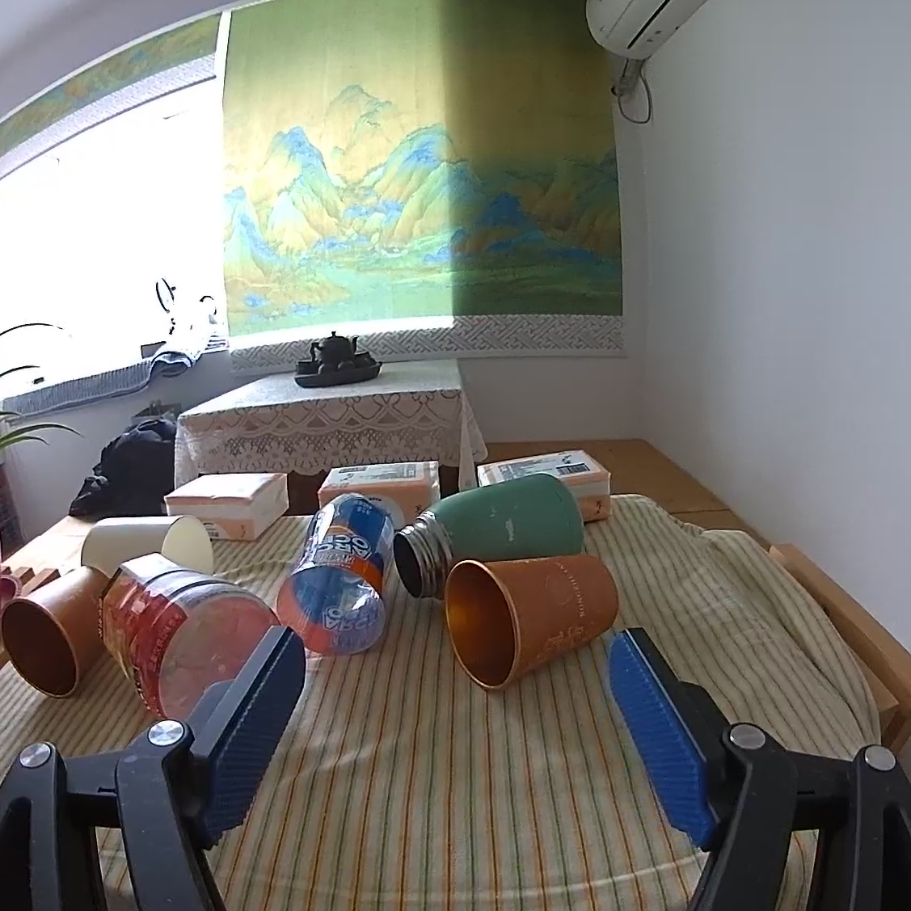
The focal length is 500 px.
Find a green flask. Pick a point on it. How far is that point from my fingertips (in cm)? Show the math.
Where the fingertips would meet: at (459, 637), depth ≈ 12.9 cm
Green flask: at (522, 518), depth ≈ 32.0 cm
Ahead = object depth - fingertip depth = 32.0 - 12.9 = 19.1 cm
Right of the fingertips ≈ 4.2 cm
Down from the fingertips ≈ -2.5 cm
Straight-line distance = √(ahead² + right² + down²) = √(19.1² + 4.2² + (-2.5)²) = 19.7 cm
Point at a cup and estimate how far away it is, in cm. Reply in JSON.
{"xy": [513, 617], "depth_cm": 23.4}
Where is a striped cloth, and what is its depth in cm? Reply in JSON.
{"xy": [436, 832], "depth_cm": 17.8}
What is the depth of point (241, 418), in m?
1.086
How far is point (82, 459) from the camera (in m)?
1.816
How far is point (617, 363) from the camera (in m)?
1.723
